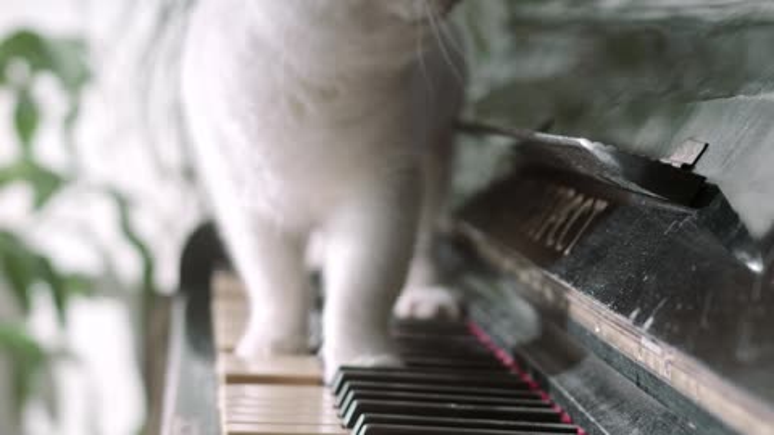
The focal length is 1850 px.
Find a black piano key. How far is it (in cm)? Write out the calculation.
Location: (449, 411)
Opposite edges: (347, 410), (560, 414)
Apparent size = sqrt((560 - 347)^2 + (414 - 410)^2) = 213 px
Actual size: about 9.0 cm
Depth = focal length * actual size / apparent size = 1850 * 9.0 / 213 = 78.2 cm
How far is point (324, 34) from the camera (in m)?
0.850
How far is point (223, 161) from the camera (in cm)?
91.8
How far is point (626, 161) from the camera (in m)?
0.689
